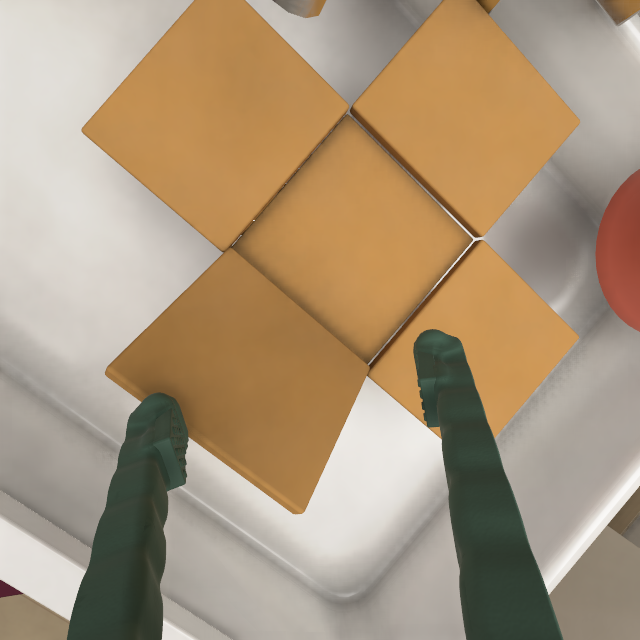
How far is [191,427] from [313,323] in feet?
0.30

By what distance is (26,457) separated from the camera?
10.58 inches

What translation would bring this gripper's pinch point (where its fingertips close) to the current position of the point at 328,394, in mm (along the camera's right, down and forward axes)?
(13, 13, 52)

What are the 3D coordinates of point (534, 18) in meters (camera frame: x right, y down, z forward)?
(0.145, -0.204, 0.276)

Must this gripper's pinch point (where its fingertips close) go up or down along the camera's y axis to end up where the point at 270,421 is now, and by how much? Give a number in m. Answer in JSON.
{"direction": "down", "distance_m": 0.021}

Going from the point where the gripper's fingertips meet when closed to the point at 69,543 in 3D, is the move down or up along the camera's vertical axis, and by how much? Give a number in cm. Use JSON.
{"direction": "down", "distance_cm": 10.1}

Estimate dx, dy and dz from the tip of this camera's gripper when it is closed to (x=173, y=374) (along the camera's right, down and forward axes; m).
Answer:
(-0.057, -0.004, 0.012)

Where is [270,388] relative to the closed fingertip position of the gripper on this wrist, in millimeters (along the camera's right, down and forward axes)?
(-17, 6, 35)

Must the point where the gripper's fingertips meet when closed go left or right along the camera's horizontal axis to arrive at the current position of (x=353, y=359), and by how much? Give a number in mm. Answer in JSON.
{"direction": "right", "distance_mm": 28}

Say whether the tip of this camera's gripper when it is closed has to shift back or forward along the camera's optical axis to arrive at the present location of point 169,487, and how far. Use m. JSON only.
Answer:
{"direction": "back", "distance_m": 0.038}

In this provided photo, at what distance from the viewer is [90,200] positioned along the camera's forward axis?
325 mm

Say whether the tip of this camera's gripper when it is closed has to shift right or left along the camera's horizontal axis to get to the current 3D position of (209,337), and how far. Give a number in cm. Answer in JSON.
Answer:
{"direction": "left", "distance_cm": 4.6}

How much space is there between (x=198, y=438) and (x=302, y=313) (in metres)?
0.09

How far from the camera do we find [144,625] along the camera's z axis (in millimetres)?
74

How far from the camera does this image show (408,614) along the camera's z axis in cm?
34.0

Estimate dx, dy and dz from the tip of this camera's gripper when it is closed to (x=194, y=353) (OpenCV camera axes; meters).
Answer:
(-0.051, -0.012, 0.021)

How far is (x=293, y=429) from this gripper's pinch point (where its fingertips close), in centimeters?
4.2

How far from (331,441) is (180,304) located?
4.07 inches

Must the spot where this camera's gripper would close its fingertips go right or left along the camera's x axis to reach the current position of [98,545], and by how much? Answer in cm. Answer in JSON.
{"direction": "left", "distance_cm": 4.1}

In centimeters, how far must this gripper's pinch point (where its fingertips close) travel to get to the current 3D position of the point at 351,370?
7.3
